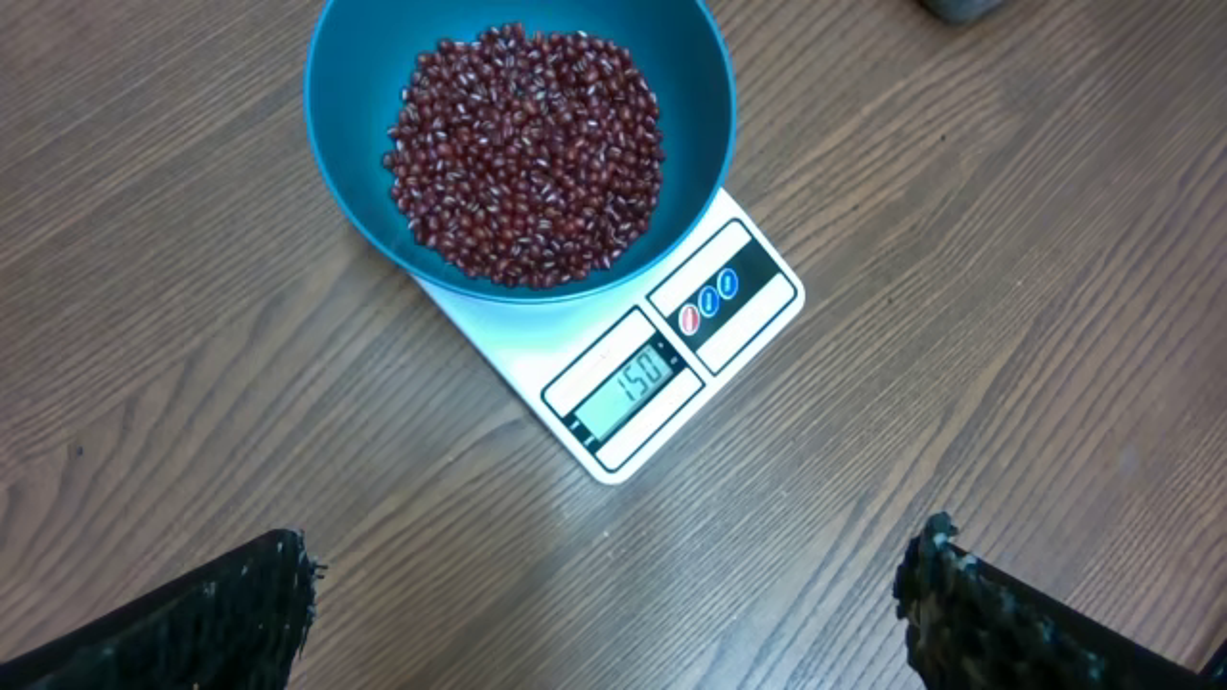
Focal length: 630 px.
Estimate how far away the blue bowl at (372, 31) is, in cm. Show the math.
Real size: about 15.9 cm
Edges: (313, 151), (733, 151)
Size in the image = 733 - 313 = 420 px
Depth = focal length * real size / size in the image = 630 * 15.9 / 420 = 23.9 cm
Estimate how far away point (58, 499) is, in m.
0.289
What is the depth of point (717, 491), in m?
0.330
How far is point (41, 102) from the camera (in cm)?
31.5
